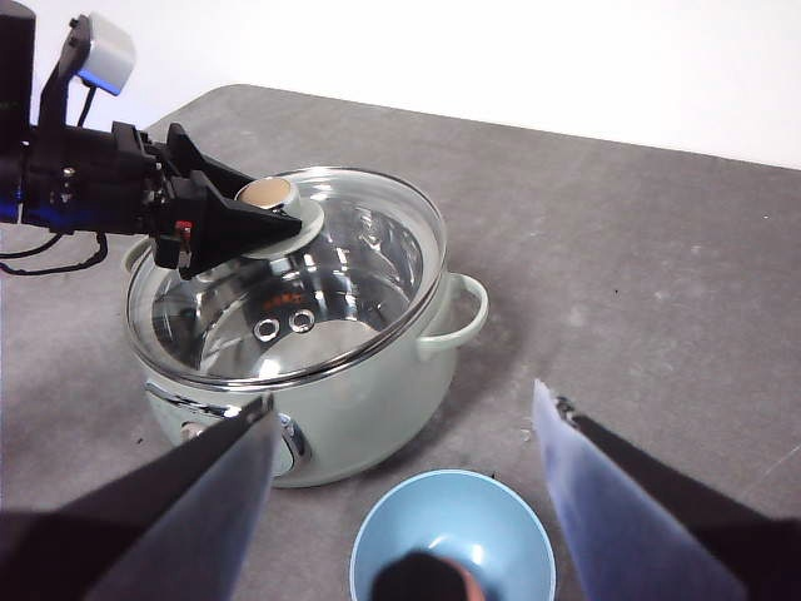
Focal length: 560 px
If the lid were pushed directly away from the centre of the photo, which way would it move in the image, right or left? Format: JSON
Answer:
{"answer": "left"}
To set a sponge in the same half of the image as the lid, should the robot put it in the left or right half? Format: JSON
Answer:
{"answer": "left"}
